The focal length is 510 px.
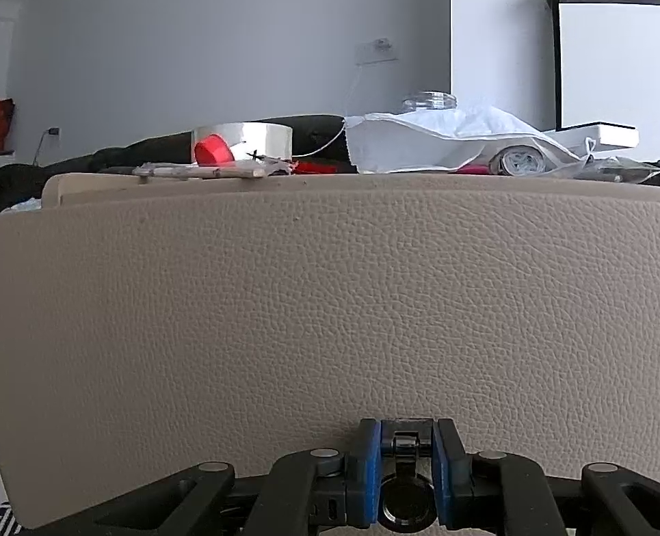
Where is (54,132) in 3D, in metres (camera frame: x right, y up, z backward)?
(-1.850, 0.909, -2.963)

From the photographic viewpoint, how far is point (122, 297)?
16.5 cm

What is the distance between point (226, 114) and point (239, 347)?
82.80 inches

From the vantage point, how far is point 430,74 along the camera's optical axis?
1.62 metres

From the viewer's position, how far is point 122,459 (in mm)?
174

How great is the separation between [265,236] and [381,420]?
0.07 metres

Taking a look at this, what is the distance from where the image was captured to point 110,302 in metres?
0.17

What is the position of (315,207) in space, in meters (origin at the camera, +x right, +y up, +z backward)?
(-0.004, 0.018, -0.151)

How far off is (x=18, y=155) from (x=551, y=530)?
4.20 meters

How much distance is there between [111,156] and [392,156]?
2165mm

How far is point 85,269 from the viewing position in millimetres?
165

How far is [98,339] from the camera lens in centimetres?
16.9

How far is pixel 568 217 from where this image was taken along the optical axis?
0.452ft

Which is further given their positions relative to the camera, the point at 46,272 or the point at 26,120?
the point at 26,120

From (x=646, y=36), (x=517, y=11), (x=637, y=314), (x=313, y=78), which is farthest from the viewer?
(x=313, y=78)

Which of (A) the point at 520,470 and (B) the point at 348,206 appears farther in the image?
(B) the point at 348,206

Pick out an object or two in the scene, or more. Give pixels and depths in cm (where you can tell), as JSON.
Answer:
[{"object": "small black ring-shaped pull handle", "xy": [405, 503]}, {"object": "crumpled white plastic bag", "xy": [444, 141], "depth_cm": 24.2}]

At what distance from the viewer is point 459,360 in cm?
14.8
